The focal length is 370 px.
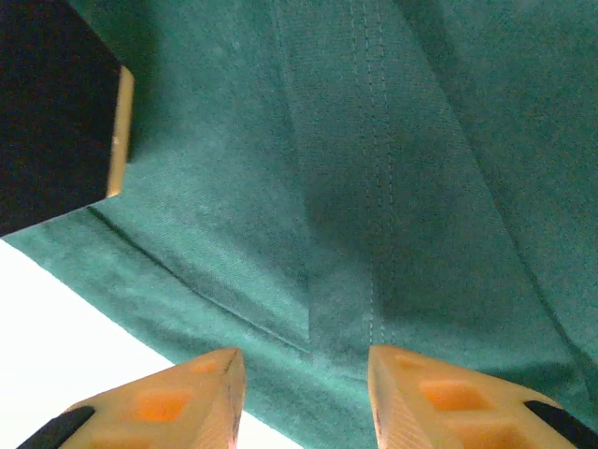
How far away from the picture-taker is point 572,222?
9.5 centimetres

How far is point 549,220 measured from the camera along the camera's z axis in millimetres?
97

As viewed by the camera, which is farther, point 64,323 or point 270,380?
point 64,323

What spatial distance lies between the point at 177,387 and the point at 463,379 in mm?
56

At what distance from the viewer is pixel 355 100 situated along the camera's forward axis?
3.91 inches

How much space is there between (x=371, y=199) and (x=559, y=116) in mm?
51

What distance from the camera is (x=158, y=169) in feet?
0.402

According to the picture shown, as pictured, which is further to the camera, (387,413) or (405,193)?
(405,193)

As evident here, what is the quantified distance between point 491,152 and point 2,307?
0.221 meters

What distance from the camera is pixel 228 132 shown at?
115 millimetres

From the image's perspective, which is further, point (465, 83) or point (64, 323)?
point (64, 323)

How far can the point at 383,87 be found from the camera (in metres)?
0.097

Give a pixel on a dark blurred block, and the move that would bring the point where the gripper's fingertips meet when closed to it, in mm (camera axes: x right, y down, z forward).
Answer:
(51,123), offset (-56, -58, -14)

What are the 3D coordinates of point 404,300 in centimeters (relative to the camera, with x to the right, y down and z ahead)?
(3.1, 2.3, 11.0)

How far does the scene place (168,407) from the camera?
7.2 centimetres

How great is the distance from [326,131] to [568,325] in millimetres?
88

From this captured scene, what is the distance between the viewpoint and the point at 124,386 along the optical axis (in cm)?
7.0

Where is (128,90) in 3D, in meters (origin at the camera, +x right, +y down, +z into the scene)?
(-0.047, -0.037, 0.099)
